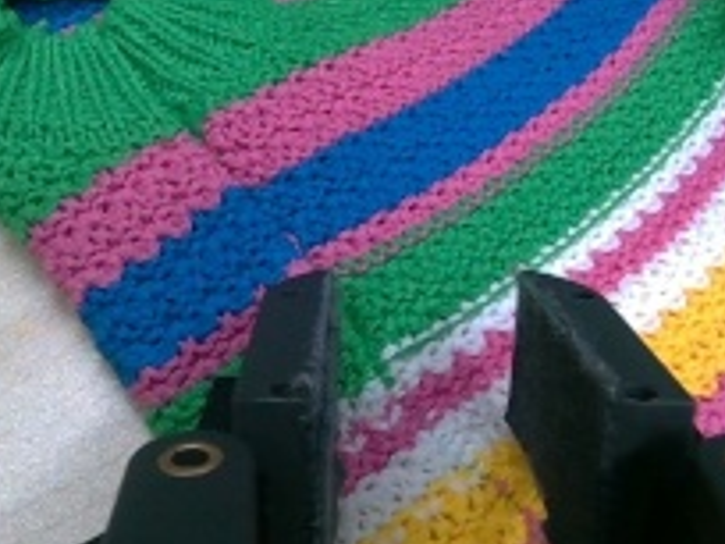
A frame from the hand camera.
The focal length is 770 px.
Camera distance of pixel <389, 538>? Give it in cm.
Its depth is about 8.6 cm.
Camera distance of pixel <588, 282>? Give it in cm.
Its depth is about 11.0 cm.
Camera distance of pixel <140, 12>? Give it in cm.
Its depth is about 11.8 cm.
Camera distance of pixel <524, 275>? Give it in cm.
Its depth is about 9.5 cm.
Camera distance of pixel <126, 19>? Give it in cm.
Its depth is about 11.7 cm.
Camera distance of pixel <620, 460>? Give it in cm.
Its depth is about 7.0 cm.
